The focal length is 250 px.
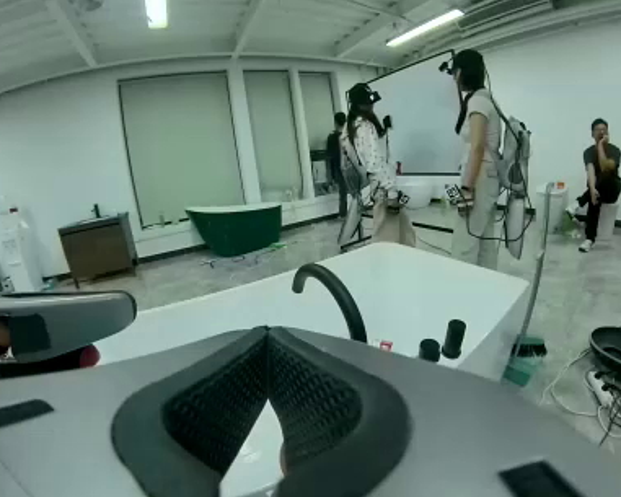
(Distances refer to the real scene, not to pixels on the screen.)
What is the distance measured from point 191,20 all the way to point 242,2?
872 millimetres

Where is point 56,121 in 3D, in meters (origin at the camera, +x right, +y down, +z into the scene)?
(-4.282, -2.013, 2.485)

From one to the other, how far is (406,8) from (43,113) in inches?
255.54

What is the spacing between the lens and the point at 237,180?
15.213ft

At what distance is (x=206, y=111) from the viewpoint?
392.8 cm

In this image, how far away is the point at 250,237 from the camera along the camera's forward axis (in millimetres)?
4091

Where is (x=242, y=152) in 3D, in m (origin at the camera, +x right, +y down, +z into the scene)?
(-1.310, -1.864, 4.433)

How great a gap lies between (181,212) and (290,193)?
2316 millimetres

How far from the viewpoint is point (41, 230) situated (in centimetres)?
284.1

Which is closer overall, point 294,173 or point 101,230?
point 101,230

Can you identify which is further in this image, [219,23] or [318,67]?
[318,67]

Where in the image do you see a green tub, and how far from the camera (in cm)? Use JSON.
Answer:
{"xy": [235, 224], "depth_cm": 384.6}

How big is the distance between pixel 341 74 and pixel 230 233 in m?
4.55

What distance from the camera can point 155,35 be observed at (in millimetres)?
2570

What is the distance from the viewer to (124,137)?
3.28m

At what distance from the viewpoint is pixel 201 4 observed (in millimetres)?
2219

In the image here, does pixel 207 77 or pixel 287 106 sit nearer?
pixel 207 77

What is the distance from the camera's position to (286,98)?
4646mm

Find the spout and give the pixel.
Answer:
(347, 302)
